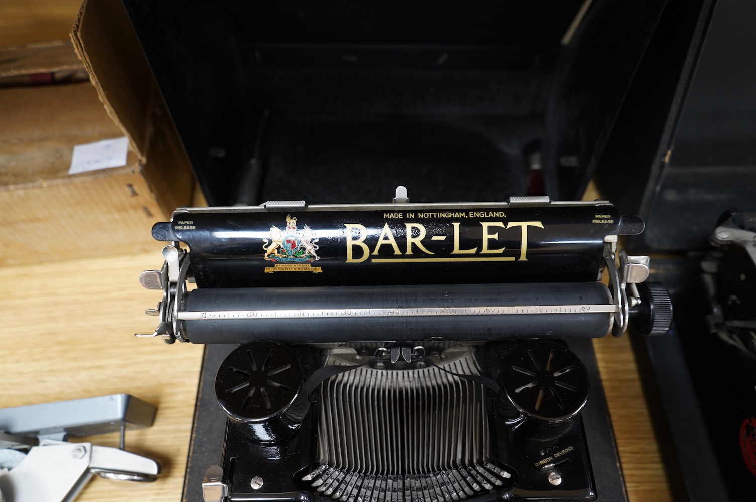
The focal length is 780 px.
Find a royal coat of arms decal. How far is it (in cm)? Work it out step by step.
Location: (291, 244)
Opposite edges: (264, 244), (317, 245)
Size in pixels = √((317 − 264)² + (245 − 244)²) = 53 px
Actual size ≈ 3.1 cm
Distance = focal length × actual size / size in pixels = 780 × 3.1 / 53 = 45.6 cm
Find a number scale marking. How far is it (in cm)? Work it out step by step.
Location: (390, 313)
Opposite edges: (178, 316), (614, 310)
Size in pixels = √((614 − 178)² + (316 − 310)²) = 436 px
Actual size ≈ 24.4 cm
Distance = focal length × actual size / size in pixels = 780 × 24.4 / 436 = 43.7 cm
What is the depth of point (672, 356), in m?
0.527
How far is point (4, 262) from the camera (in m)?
0.610
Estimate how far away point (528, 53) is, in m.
0.642
